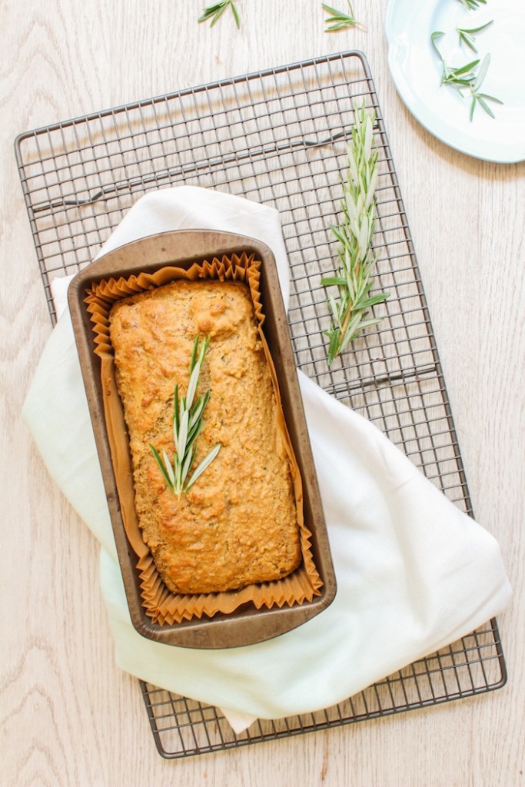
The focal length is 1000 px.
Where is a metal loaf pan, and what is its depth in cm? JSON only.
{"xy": [292, 409], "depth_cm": 58.4}
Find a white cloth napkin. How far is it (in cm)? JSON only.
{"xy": [362, 505], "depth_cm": 66.5}
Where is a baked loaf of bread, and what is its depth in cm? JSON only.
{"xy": [235, 419], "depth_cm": 59.6}
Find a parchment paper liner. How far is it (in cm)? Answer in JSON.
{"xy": [123, 460], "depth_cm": 60.3}
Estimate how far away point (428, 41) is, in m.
0.689
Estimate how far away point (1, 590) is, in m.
0.712
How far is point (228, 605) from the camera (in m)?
0.597
